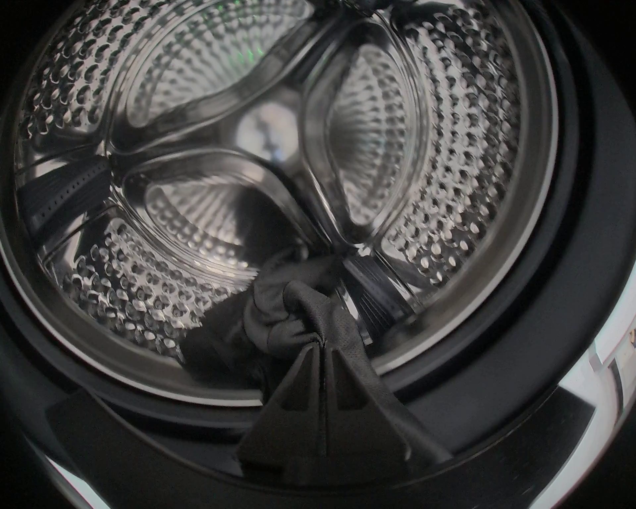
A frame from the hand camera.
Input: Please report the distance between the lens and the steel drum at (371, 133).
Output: Roughly 0.235 m
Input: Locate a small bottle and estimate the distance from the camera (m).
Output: I don't see a small bottle.
